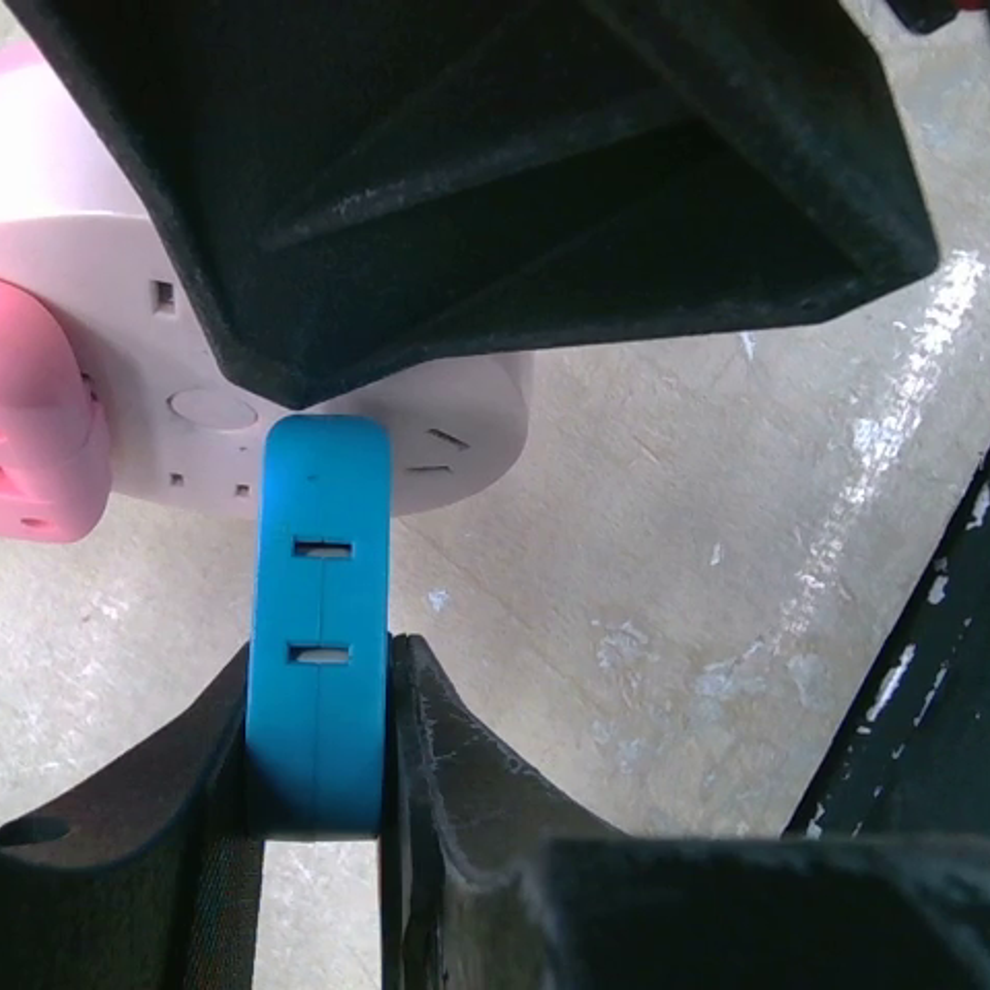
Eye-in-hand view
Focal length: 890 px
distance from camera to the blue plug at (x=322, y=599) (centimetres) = 10.8
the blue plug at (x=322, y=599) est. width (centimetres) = 1.6
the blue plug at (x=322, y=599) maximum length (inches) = 2.1
